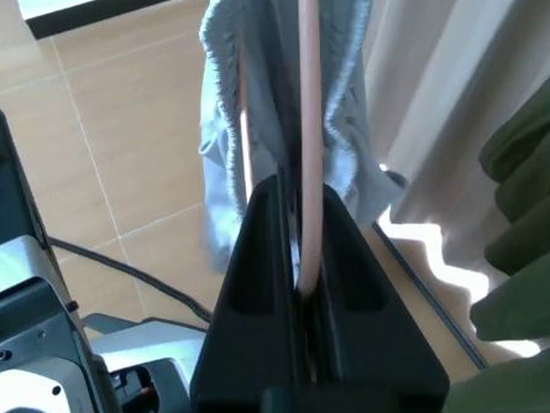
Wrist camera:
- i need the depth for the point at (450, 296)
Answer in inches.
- Maybe 40.9 inches.
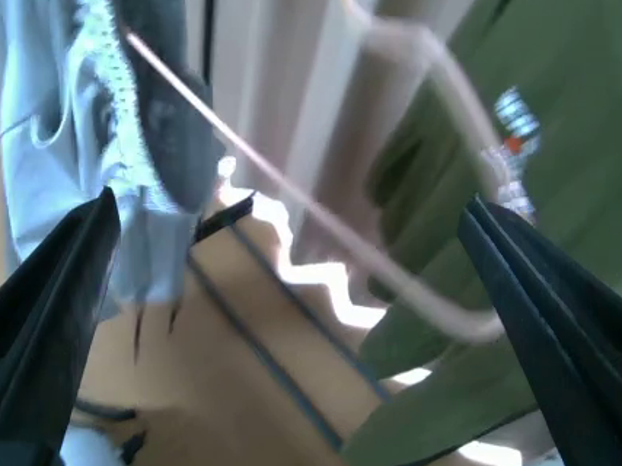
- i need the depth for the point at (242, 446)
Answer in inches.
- Maybe 37.4 inches.
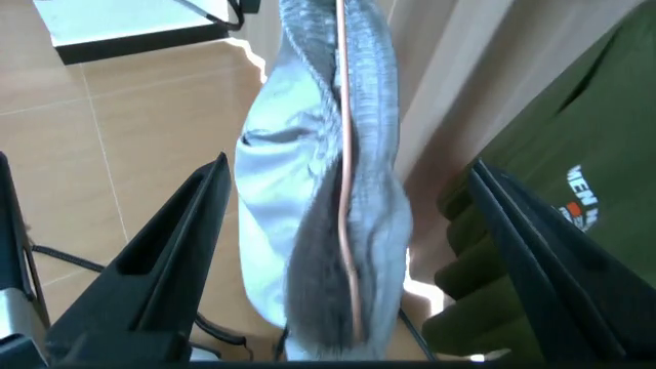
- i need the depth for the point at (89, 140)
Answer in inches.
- Maybe 52.2 inches.
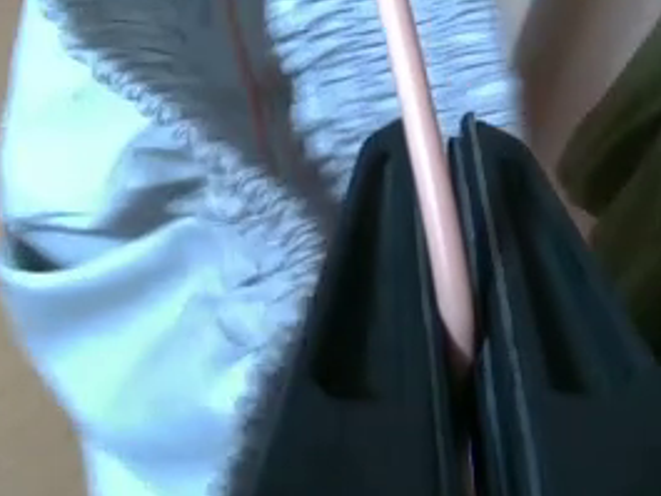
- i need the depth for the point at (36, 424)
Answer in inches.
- Maybe 42.3 inches.
